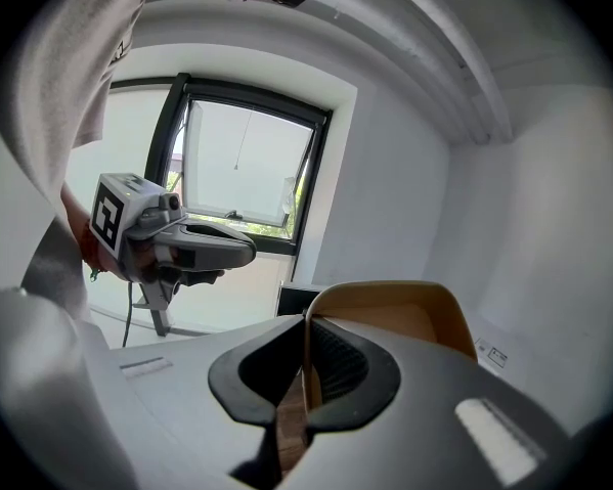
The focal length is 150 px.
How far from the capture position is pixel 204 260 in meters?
0.130

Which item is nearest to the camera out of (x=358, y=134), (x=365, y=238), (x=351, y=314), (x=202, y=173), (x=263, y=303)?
(x=351, y=314)

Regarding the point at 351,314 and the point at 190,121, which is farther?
the point at 190,121

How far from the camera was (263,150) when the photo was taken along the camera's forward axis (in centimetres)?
90.4

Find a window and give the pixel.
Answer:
(238, 176)

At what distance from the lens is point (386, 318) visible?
128 mm

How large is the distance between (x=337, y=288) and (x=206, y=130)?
3.834ft

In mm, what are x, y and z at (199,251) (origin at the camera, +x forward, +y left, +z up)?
(126, 98, -6)

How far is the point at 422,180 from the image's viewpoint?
81.2 centimetres

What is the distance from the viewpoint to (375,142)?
2.087ft

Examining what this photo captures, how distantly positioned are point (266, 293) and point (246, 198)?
714 mm

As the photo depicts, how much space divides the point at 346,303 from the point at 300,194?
2.802 feet

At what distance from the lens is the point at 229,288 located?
1.027 m

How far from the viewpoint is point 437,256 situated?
38.88 inches

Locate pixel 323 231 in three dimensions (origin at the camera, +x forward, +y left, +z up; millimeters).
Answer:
(693, -79, 60)

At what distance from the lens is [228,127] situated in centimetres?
76.1

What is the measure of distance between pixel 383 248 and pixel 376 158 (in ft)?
1.619

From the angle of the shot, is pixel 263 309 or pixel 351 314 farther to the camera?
pixel 263 309
